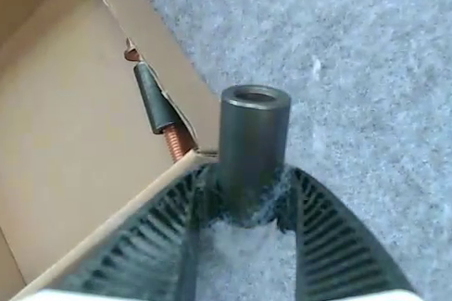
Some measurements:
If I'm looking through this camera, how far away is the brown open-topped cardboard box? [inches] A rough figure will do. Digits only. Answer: 9
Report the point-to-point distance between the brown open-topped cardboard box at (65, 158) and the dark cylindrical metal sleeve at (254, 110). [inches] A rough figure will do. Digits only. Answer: 6
